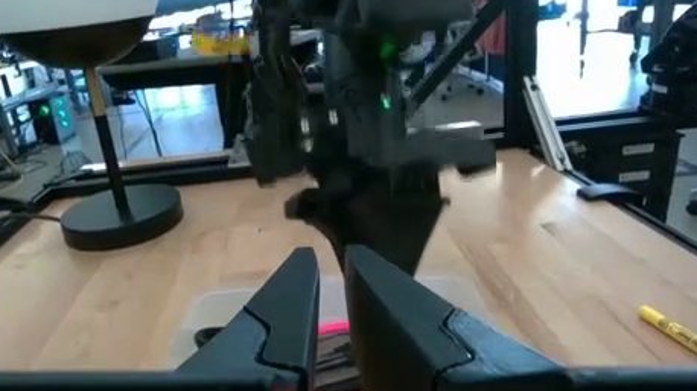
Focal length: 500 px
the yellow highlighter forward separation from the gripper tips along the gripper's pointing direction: 7 inches.
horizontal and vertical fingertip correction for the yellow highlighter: Right by 11 inches and down by 6 inches.
